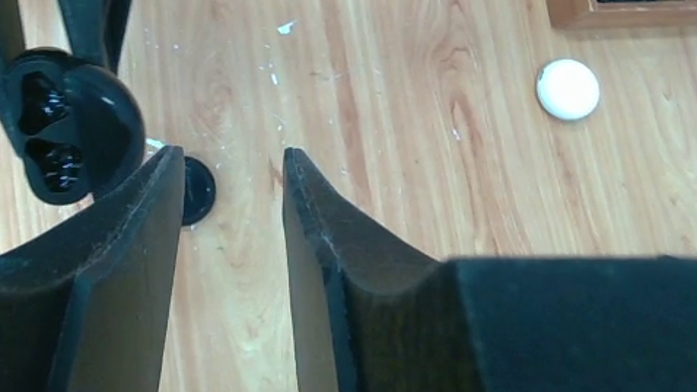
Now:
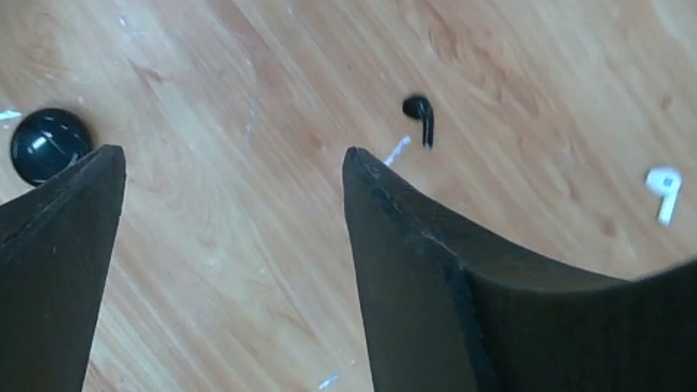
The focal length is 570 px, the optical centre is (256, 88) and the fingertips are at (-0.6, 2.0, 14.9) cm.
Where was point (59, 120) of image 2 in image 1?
[198, 171]
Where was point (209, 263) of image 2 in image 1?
[244, 347]
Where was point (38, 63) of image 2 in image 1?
[201, 120]
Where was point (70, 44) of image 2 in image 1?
[233, 120]
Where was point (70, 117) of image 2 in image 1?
[209, 175]
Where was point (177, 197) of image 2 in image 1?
[248, 281]
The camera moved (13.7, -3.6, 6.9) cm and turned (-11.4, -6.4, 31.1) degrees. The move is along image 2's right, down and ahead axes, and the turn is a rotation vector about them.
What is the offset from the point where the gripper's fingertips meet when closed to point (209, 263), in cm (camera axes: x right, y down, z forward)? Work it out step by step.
In image 1: (244, 347)
Lens distortion: small
Without the rotation = (244, 347) rotated by (11.4, 6.4, -31.1) degrees = (404, 182)
Shift in x = 404 - 209 = 195 px
Pixels from centre = 404 - 256 = 148 px
Depth = (focal length * move right - pixels from centre * move ahead) / shift = (570 * 13.7 - 148 * 6.9) / 195 = (7809 - 1021.2) / 195 = 6787.8 / 195 = 34.8 cm
Right of the camera = (x - centre x) * depth / focal length = (209 - 256) * 34.8 / 570 = -2.9 cm
Down from the camera = (y - centre y) * depth / focal length = (263 - 88) * 34.8 / 570 = 10.7 cm
Offset = (right, down, depth) - fingertips = (-2.9, 10.7, 34.8) - (-0.6, 2.0, 14.9) = (-2.3, 8.7, 19.9) cm
Between the fingers? no
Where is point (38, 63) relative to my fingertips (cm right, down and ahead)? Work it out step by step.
In image 1: (201, 120)
Lens distortion: small
Without the rotation = (201, 120) rotated by (11.4, 6.4, -31.1) degrees = (256, 19)
Shift in x = 256 - 38 = 218 px
Pixels from centre = 256 - 256 = 0 px
Depth = (focal length * move right - pixels from centre * move ahead) / shift = (570 * 13.7 - 0 * 6.9) / 218 = (7809 - 0) / 218 = 7809 / 218 = 35.8 cm
Right of the camera = (x - centre x) * depth / focal length = (38 - 256) * 35.8 / 570 = -13.7 cm
Down from the camera = (y - centre y) * depth / focal length = (63 - 88) * 35.8 / 570 = -1.6 cm
Offset = (right, down, depth) - fingertips = (-13.7, -1.6, 35.8) - (-0.6, 2.0, 14.9) = (-13.1, -3.6, 20.9) cm
Between the fingers? no
